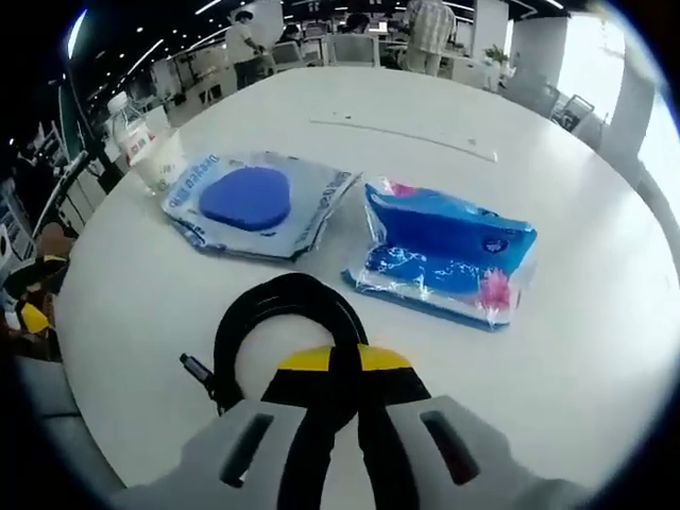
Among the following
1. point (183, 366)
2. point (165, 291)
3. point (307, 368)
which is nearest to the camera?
point (307, 368)

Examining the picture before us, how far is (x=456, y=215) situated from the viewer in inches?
5.16

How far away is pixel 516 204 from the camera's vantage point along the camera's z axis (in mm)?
196

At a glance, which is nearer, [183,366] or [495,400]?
[495,400]

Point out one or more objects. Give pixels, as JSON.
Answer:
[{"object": "coiled black cable", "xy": [277, 319]}]

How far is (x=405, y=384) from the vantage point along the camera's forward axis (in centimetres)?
7.6

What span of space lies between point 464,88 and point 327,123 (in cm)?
56.3

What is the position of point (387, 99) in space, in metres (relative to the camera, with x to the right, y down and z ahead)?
(0.089, -0.312, 0.378)

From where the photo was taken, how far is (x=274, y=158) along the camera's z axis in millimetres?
224

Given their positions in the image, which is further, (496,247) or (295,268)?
(295,268)

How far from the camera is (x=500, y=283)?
13.3 centimetres

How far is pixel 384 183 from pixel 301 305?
0.102 meters

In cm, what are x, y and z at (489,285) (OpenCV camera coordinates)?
(10.4, 2.4, 13.5)

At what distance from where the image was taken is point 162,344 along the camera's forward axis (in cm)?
12.8

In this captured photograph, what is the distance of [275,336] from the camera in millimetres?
136

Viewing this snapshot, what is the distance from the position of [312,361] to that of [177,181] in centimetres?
24.9

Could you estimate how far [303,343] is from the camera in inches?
5.23

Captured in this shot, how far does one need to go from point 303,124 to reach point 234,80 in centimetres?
418.6
